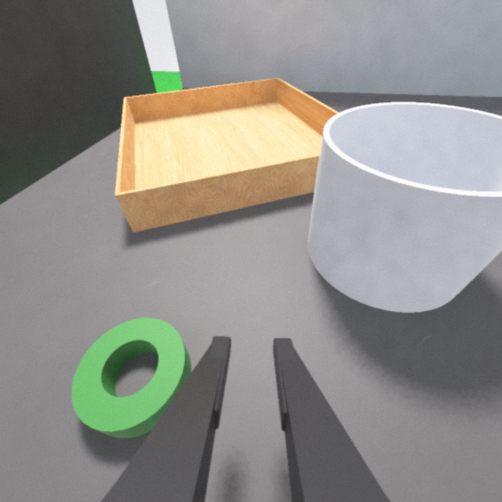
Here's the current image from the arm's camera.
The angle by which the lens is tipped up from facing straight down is 44 degrees.
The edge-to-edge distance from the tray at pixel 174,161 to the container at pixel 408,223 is 40 mm.
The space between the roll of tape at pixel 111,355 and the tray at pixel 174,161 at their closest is 117 mm.
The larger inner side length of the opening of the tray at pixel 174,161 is 316 mm.
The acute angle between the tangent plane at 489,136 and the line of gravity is 0 degrees.
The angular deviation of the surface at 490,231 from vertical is 1 degree.
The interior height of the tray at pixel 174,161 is 40 mm.
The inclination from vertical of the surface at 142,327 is 90 degrees.
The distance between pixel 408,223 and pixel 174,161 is 312 mm.
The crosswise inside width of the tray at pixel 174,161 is 281 mm.
